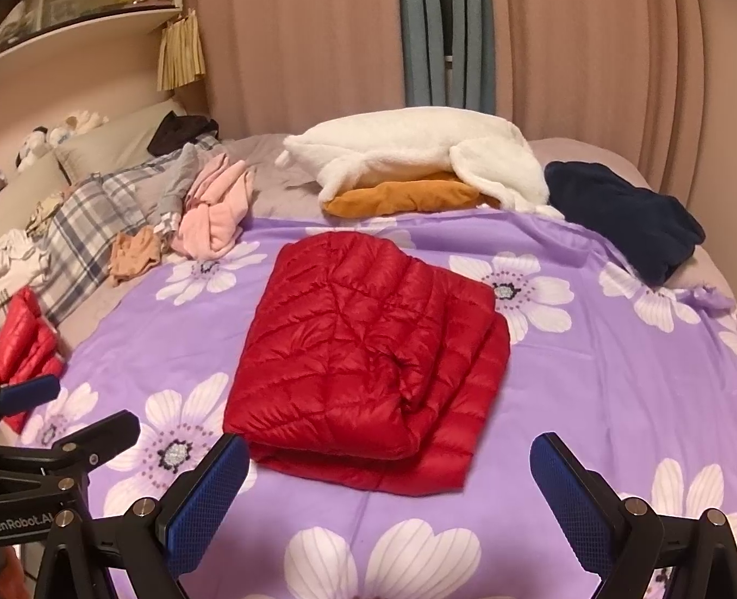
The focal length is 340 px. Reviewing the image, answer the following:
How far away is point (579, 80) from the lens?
862 millimetres

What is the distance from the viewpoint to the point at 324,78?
3.789 ft

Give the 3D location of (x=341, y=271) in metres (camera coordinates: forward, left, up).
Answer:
(0.315, 0.026, 0.027)

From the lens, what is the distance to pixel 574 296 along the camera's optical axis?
1.511 feet

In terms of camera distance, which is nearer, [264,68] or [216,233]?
[216,233]

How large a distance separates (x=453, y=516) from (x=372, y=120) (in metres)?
0.681

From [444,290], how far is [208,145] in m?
1.269

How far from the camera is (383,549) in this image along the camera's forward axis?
222 millimetres

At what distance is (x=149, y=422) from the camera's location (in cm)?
35.0

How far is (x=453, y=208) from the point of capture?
0.576 metres

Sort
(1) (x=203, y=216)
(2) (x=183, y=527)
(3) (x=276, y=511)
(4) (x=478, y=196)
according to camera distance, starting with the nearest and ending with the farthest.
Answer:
(2) (x=183, y=527) < (3) (x=276, y=511) < (4) (x=478, y=196) < (1) (x=203, y=216)

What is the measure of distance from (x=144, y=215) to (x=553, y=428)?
1141mm

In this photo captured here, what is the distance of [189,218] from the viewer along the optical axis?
26.97 inches

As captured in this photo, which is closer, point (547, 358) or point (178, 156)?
point (547, 358)

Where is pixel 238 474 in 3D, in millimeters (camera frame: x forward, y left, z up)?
(96, 46, -58)

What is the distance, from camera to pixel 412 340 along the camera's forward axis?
27.7cm

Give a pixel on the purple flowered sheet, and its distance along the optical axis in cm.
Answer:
(611, 368), 33.5 cm

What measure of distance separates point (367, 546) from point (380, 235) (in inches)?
20.12
